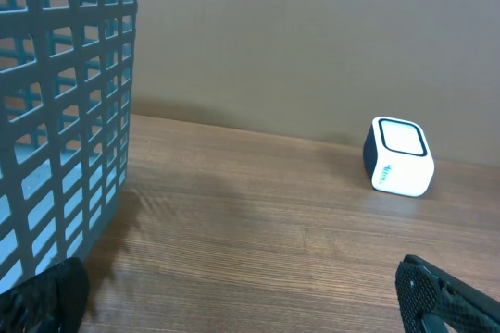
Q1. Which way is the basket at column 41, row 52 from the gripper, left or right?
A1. Left

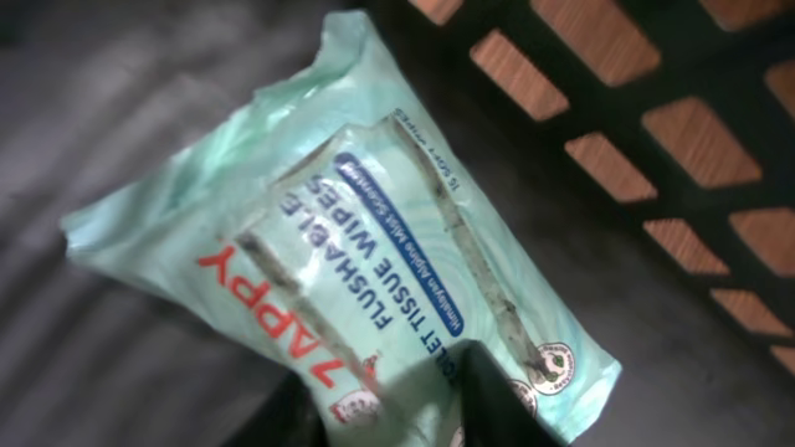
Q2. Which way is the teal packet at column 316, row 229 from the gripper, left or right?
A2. Left

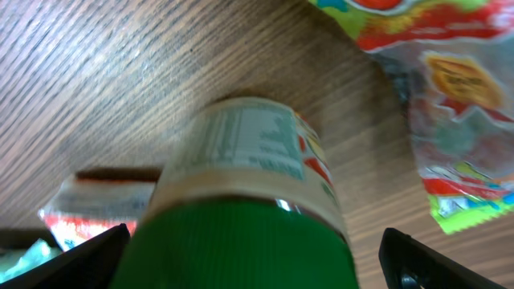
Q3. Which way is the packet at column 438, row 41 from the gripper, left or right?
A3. Right

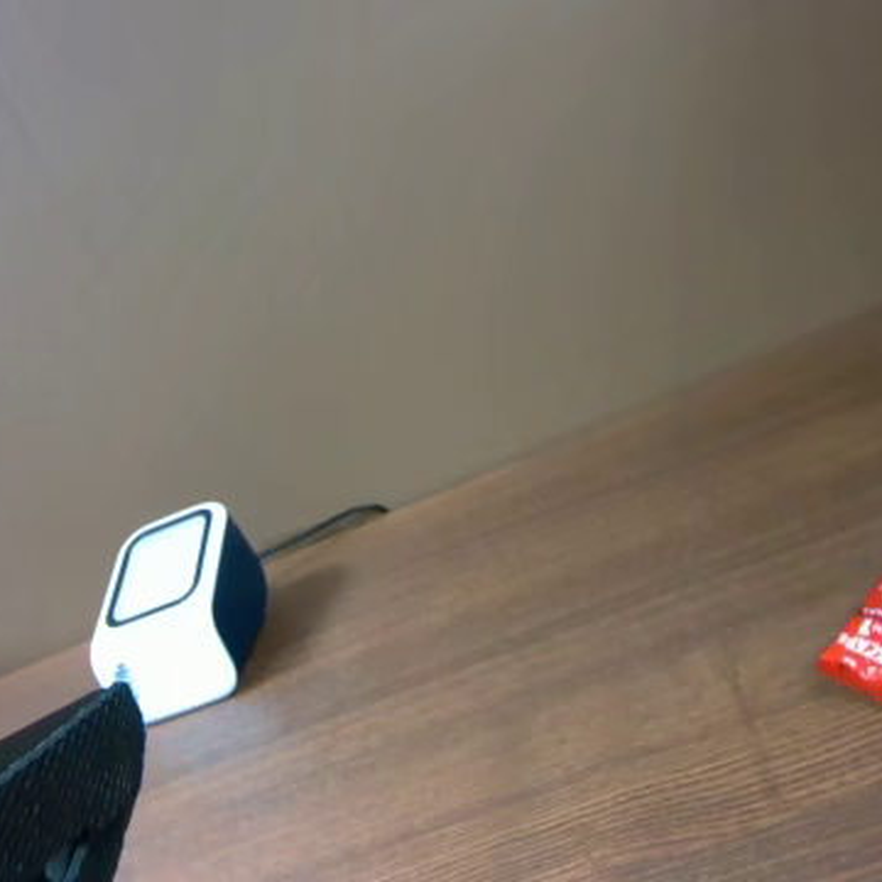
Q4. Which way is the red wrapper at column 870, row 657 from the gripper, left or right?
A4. Right

